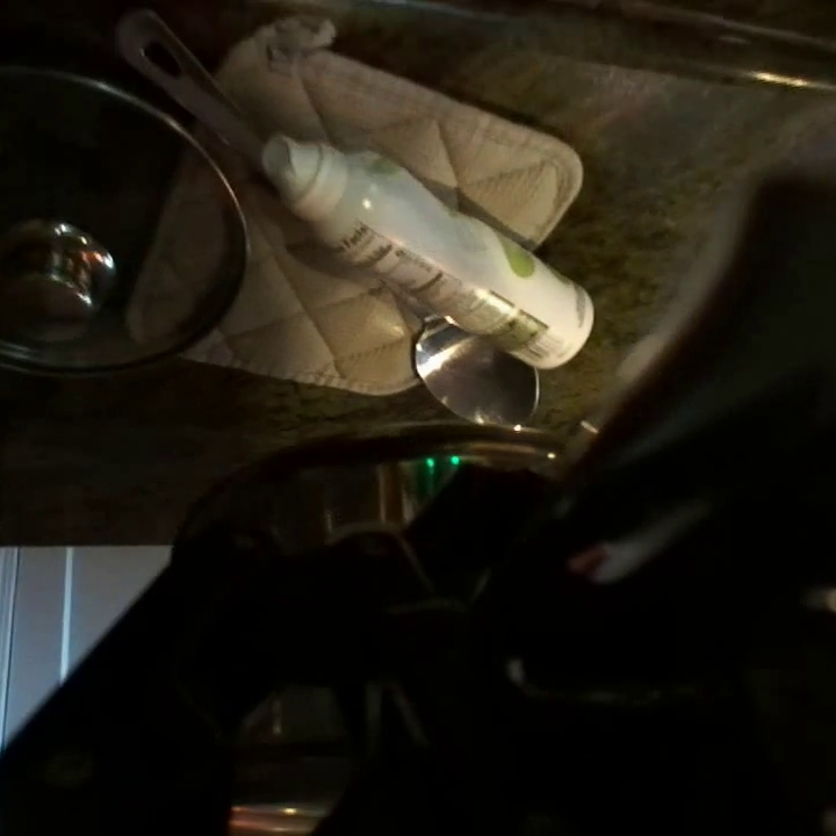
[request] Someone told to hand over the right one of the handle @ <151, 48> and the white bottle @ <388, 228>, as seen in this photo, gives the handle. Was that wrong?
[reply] Yes.
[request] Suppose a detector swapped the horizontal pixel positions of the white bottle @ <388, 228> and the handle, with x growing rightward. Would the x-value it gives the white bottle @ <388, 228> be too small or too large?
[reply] Too small.
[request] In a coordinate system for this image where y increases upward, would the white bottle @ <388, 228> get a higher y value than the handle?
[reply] No.
